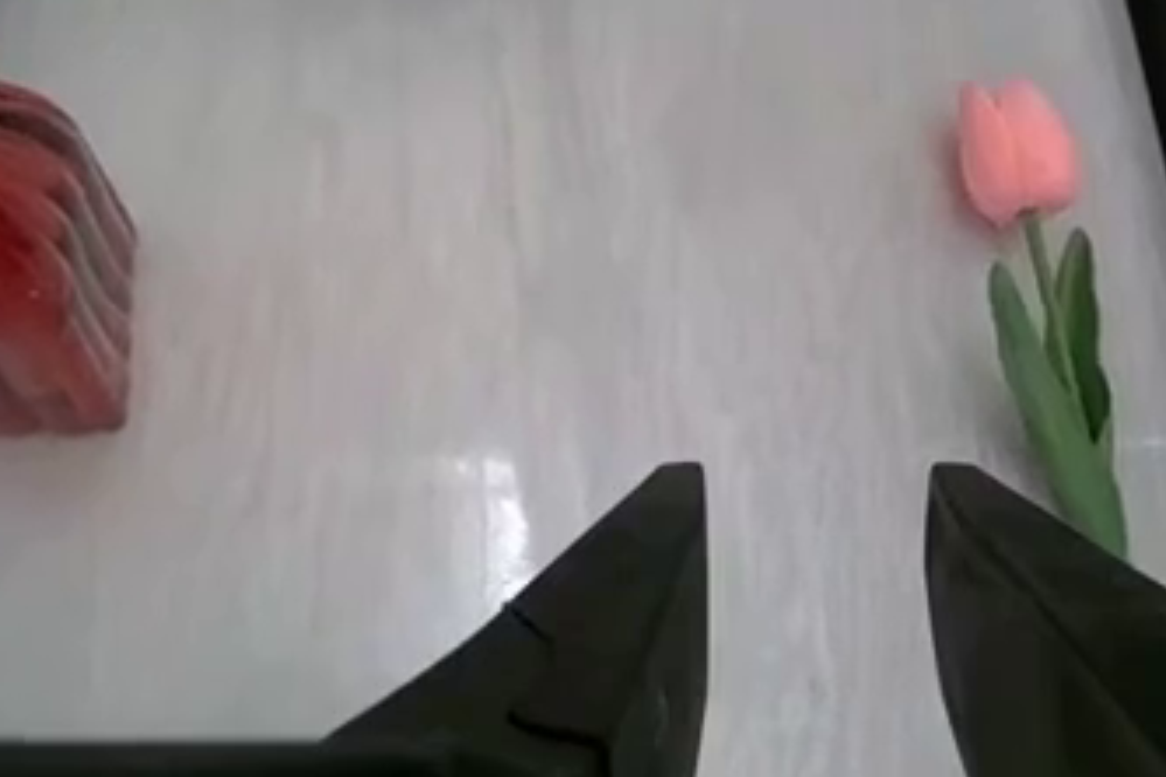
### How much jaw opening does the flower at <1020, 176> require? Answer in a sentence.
The flower at <1020, 176> is approximately 0.036 m in width.

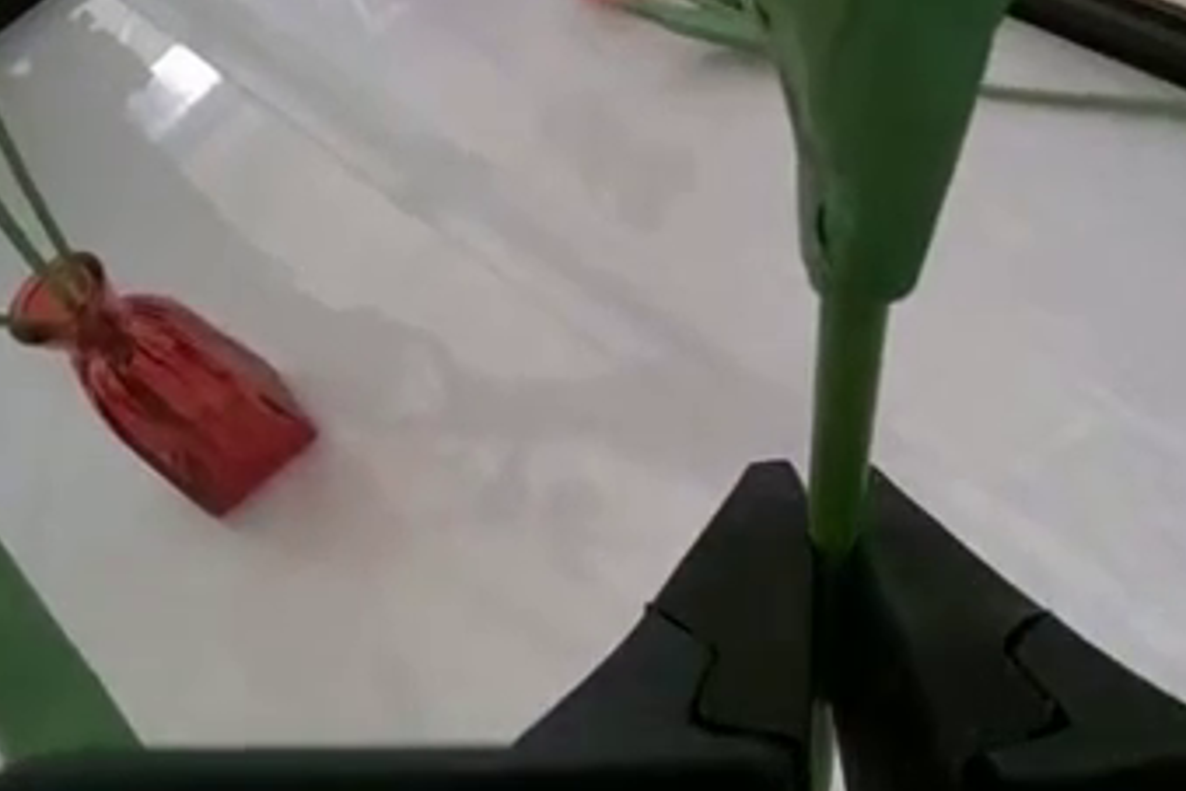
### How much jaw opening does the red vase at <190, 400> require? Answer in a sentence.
The red vase at <190, 400> is approximately 0.050 m in width.

